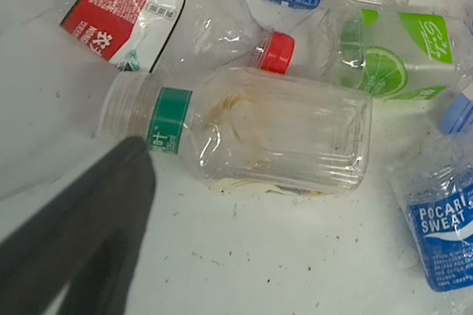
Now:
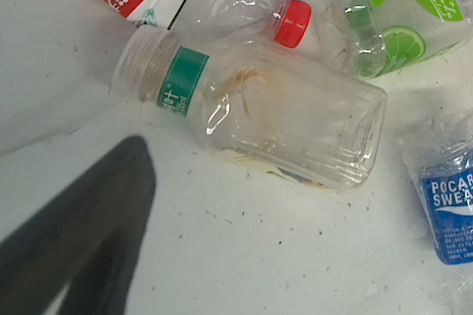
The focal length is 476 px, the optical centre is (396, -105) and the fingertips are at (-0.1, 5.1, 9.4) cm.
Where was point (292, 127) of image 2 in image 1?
[283, 143]
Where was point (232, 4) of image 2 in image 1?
[216, 41]
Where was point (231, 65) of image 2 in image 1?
[217, 94]
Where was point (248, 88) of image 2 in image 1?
[235, 114]
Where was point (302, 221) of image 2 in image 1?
[290, 257]
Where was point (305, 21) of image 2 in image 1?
[288, 54]
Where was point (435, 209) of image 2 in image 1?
[423, 235]
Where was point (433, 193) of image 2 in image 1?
[422, 219]
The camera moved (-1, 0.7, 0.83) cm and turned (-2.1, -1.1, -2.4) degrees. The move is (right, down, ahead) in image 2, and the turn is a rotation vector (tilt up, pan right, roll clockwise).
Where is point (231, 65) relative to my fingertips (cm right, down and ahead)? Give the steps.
Same point in image 1: (217, 94)
Lens distortion: small
Without the rotation = (217, 94) rotated by (2.1, 1.1, 2.4) degrees = (222, 65)
Parallax in x = 222 - 231 = -9 px, too small to triangulate
Estimated depth ~ 29.3 cm
Right of the camera ~ -10.1 cm
Down from the camera ~ 9.8 cm
Offset = (right, down, depth) - fingertips = (-10.1, 9.8, 29.3) - (-0.1, 5.1, 9.4) = (-10.0, 4.7, 19.9) cm
Is that point where the fingertips would close? no
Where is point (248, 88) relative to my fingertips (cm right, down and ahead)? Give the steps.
Same point in image 1: (235, 114)
Lens distortion: small
Without the rotation = (235, 114) rotated by (2.1, 1.1, 2.4) degrees = (239, 85)
Parallax in x = 239 - 248 = -9 px, too small to triangulate
Estimated depth ~ 28.8 cm
Right of the camera ~ -8.9 cm
Down from the camera ~ 10.9 cm
Offset = (right, down, depth) - fingertips = (-8.9, 10.9, 28.8) - (-0.1, 5.1, 9.4) = (-8.8, 5.8, 19.4) cm
Is that point where the fingertips would close? no
